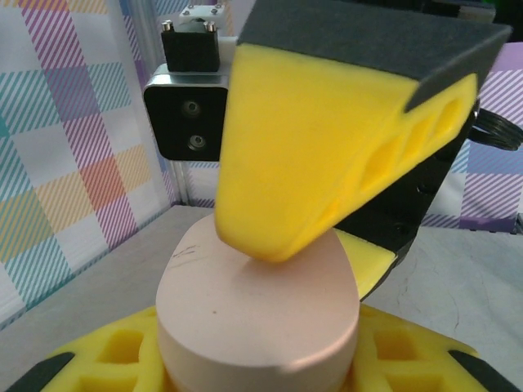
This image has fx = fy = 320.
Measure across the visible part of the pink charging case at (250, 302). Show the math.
Physical size ≈ 3.6 cm
Endpoints: (156, 302), (359, 302)
Apparent size = 359 - 156 = 203 px
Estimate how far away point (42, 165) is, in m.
0.533
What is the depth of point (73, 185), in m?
0.588
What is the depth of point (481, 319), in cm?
37.9
